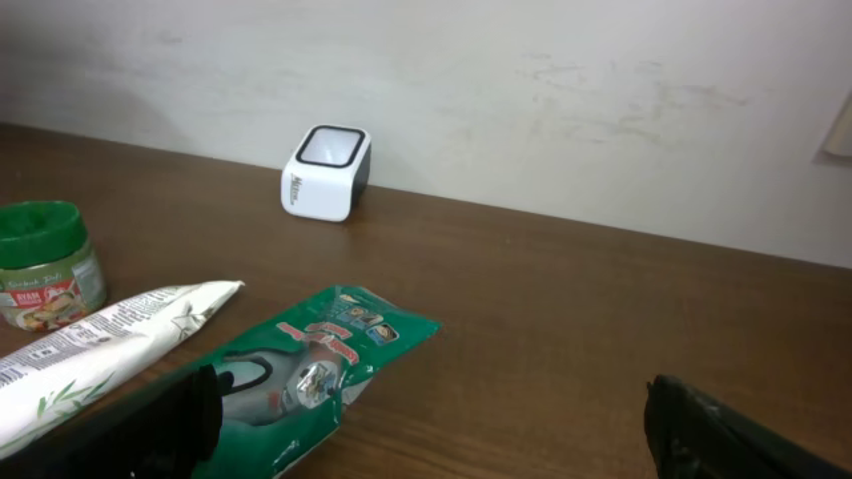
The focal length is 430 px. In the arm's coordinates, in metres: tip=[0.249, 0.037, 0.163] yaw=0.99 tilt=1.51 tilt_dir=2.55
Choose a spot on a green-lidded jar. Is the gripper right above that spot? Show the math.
Green-lidded jar: at (51, 278)
Going straight down, the gripper lands: below the image
Gap right in the image ≈ -0.263 m
Gap up in the image ≈ 0.192 m
Image right, in the arm's axes = (cos(yaw), sin(yaw)) = (cos(0.99), sin(0.99)) = (0.549, 0.836)
Image up, in the arm's axes = (-sin(yaw), cos(yaw)) = (-0.836, 0.549)
Move = gap right × image right + gap up × image up = -0.263 × (0.549, 0.836) + 0.192 × (-0.836, 0.549) = (-0.305, -0.114) m
Goal = tip + move = (0.249, 0.037) + (-0.305, -0.114) = (-0.056, -0.077) m
Length of the move = √((-0.305)² + (-0.114)²) = 0.326 m
Lined up (within 0.02 m)? 0.326 ≥ 0.02, so no
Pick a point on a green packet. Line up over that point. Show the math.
Green packet: at (297, 367)
Going straight down, the gripper lands: below the image
Gap right in the image ≈ -0.074 m
Gap up in the image ≈ 0.147 m
Image right, in the arm's axes = (cos(yaw), sin(yaw)) = (cos(0.99), sin(0.99)) = (0.549, 0.836)
Image up, in the arm's axes = (-sin(yaw), cos(yaw)) = (-0.836, 0.549)
Move = gap right × image right + gap up × image up = -0.074 × (0.549, 0.836) + 0.147 × (-0.836, 0.549) = (-0.164, 0.019) m
Goal = tip + move = (0.249, 0.037) + (-0.164, 0.019) = (0.085, 0.056) m
Length of the move = √((-0.164)² + 0.019²) = 0.165 m
Lined up to begin with (within 0.02 m)? 0.165 ≥ 0.02, so no
